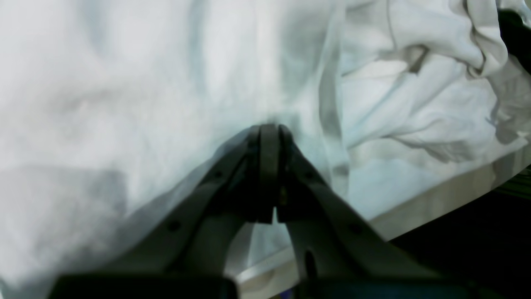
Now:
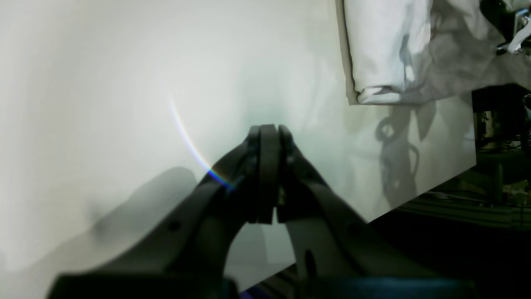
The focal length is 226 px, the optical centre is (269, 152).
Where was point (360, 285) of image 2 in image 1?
on the gripper
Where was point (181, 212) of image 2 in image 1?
on the gripper
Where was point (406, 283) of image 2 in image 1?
on the gripper
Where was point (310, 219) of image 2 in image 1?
on the gripper
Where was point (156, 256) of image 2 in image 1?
on the gripper
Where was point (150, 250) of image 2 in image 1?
on the gripper
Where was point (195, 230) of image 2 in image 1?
on the gripper
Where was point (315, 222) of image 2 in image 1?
on the gripper
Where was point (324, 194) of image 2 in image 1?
on the gripper
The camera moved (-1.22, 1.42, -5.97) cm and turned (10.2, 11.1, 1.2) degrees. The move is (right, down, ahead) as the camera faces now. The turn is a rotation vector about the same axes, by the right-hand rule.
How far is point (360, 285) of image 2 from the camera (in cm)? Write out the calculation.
Same point in image 1: it moves with the camera, so can't triangulate
Depth by eye ≈ 4.0 cm
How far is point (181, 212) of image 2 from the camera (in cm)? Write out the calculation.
Same point in image 1: it moves with the camera, so can't triangulate
Depth by eye ≈ 6.8 cm
